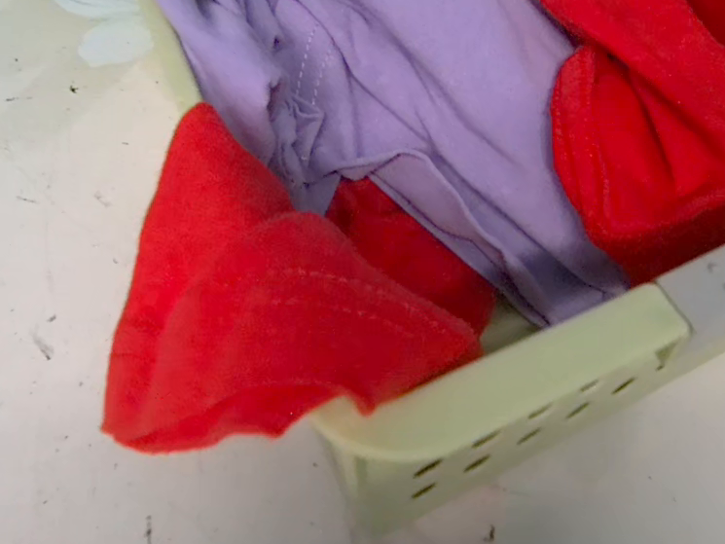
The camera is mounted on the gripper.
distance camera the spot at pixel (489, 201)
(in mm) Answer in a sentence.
In this image, the depth of the spot at pixel (489, 201) is roughly 206mm.
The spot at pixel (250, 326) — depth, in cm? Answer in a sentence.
Looking through the camera, the spot at pixel (250, 326) is about 10.2cm away.
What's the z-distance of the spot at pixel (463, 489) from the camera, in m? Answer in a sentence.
The z-distance from the camera to the spot at pixel (463, 489) is 0.180m.
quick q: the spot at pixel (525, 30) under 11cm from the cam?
No.
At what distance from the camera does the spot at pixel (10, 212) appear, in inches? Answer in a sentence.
In camera coordinates, the spot at pixel (10, 212) has a depth of 9.6in.
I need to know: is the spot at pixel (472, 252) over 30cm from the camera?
No.
